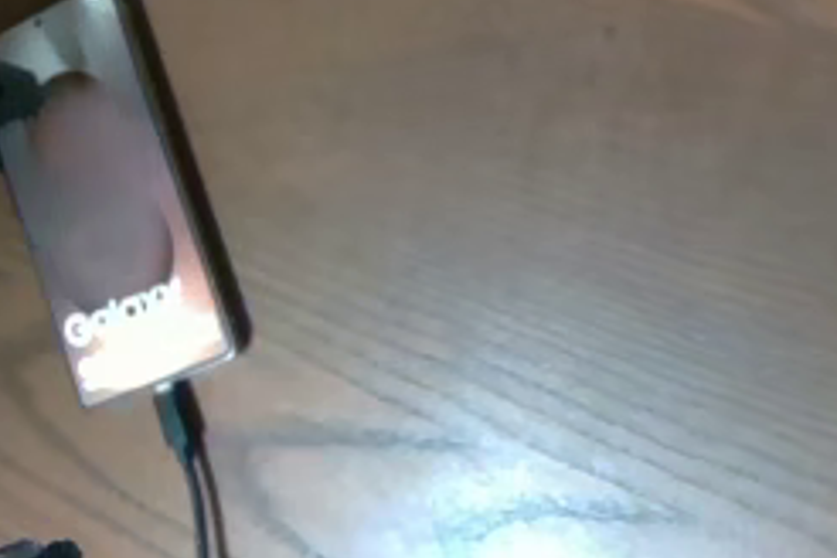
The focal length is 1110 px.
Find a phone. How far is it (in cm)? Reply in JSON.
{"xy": [100, 158], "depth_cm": 44.2}
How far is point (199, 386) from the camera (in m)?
0.442
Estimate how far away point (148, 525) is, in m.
0.448
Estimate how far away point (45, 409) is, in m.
0.459
